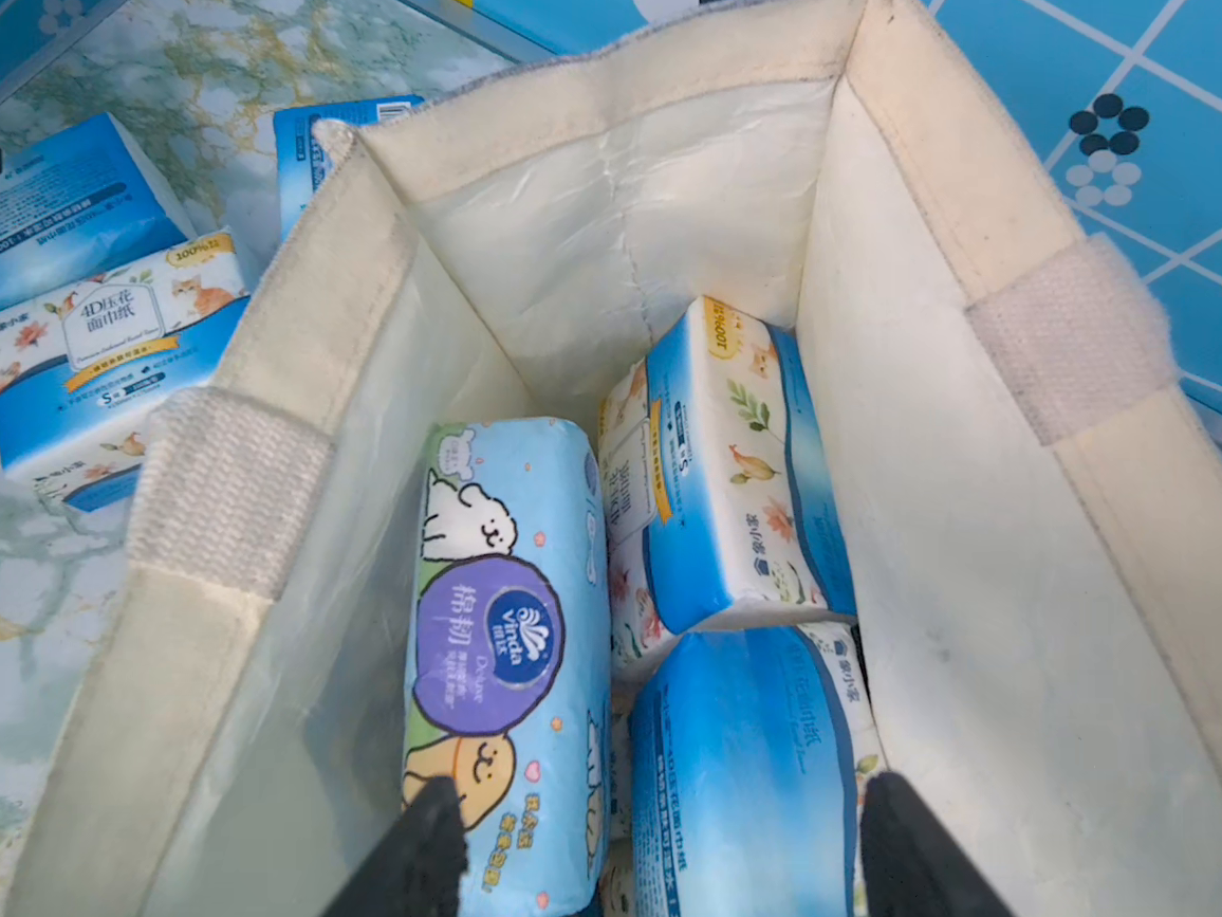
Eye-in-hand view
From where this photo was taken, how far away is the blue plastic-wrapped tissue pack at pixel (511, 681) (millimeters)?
Approximately 176 millimeters.
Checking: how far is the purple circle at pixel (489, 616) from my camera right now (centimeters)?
Approximately 18.1 centimeters.
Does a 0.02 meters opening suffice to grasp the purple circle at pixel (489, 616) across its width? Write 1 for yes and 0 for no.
0
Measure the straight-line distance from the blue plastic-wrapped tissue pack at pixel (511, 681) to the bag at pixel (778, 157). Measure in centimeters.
Approximately 15.9 centimeters.
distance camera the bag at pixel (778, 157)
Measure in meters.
Approximately 0.216 meters.
